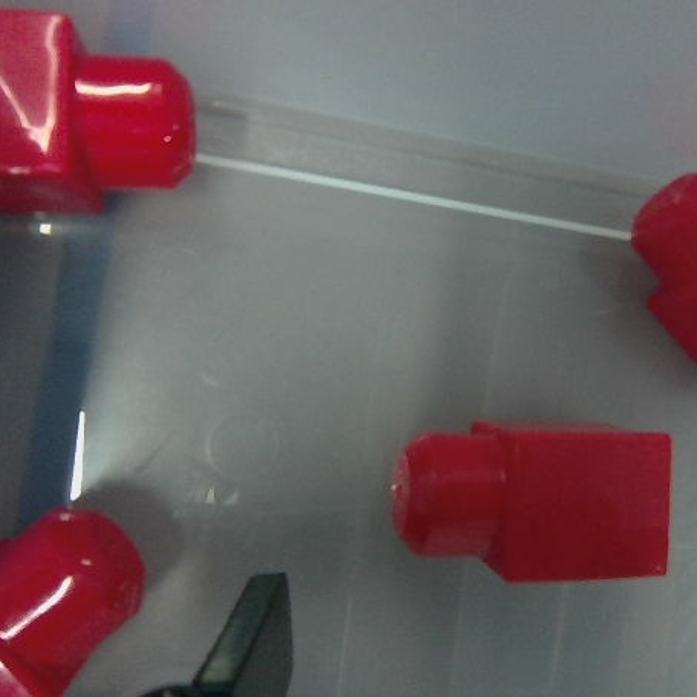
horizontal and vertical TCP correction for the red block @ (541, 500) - Right: 0.7 centimeters; up: 2.5 centimeters.
